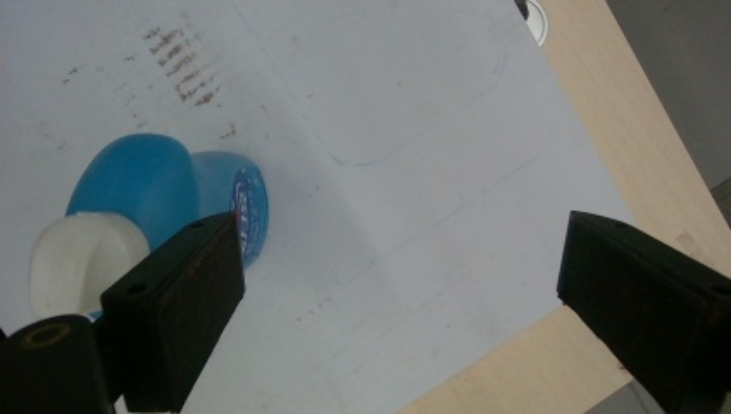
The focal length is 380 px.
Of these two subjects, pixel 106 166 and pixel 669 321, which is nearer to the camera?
pixel 669 321

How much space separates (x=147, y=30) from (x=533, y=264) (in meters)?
0.379

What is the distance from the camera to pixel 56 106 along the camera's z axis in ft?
0.976

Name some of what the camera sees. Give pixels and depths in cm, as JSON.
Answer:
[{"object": "bottle", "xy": [162, 202], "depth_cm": 14.9}]

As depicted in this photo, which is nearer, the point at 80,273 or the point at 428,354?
the point at 80,273

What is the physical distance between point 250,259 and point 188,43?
18.2 cm

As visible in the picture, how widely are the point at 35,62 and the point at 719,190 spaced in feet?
4.829

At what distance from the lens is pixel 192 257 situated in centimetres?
7.3

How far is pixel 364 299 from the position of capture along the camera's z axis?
32.2 cm

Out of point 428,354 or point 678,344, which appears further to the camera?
point 428,354

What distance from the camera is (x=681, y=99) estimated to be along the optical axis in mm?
1038

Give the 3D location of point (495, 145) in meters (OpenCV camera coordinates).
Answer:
(0.113, -0.053, 0.324)

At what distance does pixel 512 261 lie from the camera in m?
0.330

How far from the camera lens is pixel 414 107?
31.8cm

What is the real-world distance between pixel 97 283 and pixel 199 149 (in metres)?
0.208

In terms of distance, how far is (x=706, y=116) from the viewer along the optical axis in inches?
41.07

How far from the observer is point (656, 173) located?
0.343 meters

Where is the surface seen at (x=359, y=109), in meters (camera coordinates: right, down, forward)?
(-0.005, -0.081, 0.314)
